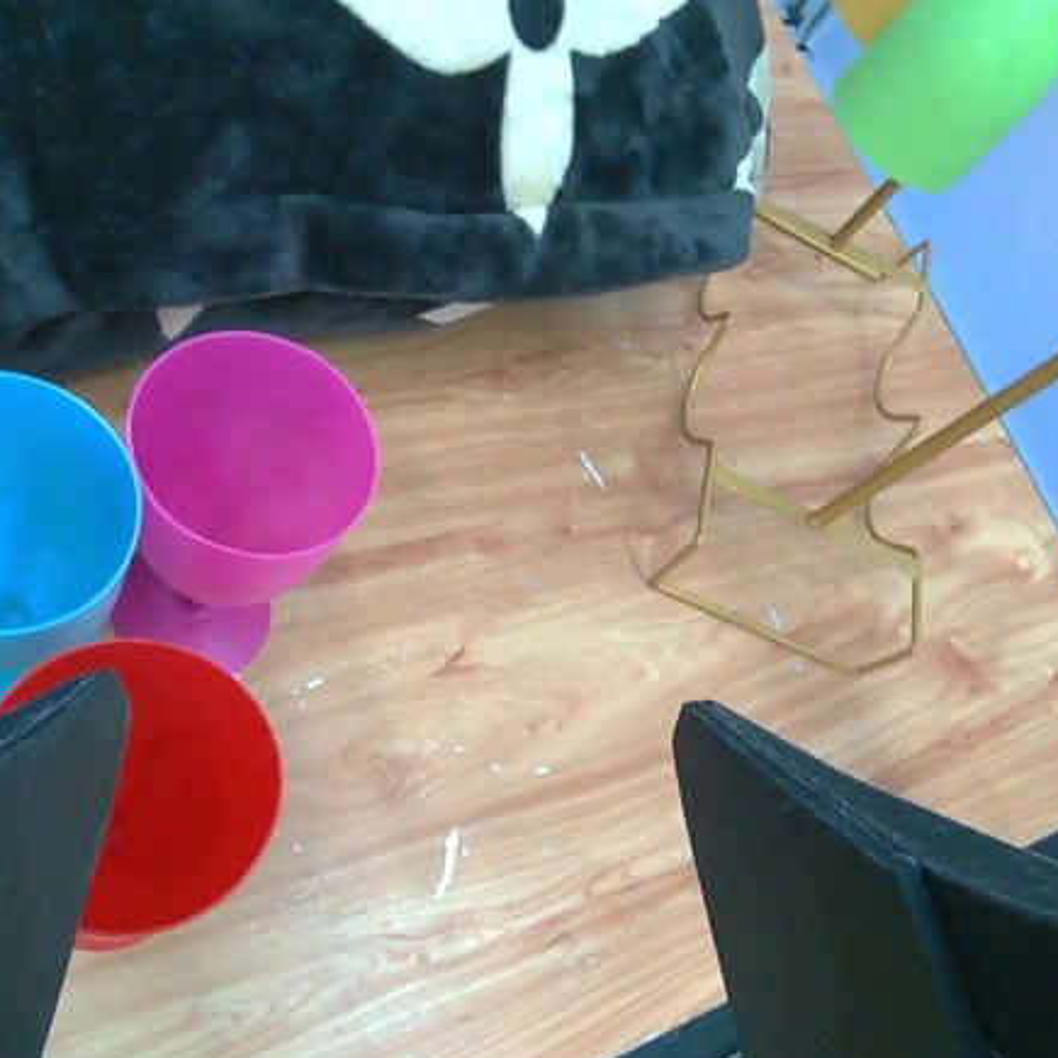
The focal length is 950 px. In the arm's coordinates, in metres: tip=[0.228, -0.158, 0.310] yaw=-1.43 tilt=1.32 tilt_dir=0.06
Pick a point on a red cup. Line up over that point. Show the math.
Red cup: pixel (200, 789)
Where the gripper would land: (242, 850)
Offset right in the picture ≈ -0.009 m
Offset up in the picture ≈ 0.025 m
Picture right, in the arm's axes = (cos(yaw), sin(yaw)) = (cos(-1.43), sin(-1.43)) = (0.140, -0.990)
Picture up, in the arm's axes = (-sin(yaw), cos(yaw)) = (0.990, 0.140)
Move = offset right × picture right + offset up × picture up = -0.009 × (0.140, -0.990) + 0.025 × (0.990, 0.140) = (0.023, 0.012) m
Target = tip + move = (0.228, -0.158) + (0.023, 0.012) = (0.251, -0.146) m
Distance to move = √(0.023² + 0.012²) = 0.026 m
Already lined up (within 0.02 m)? 0.026 ≥ 0.02, so no
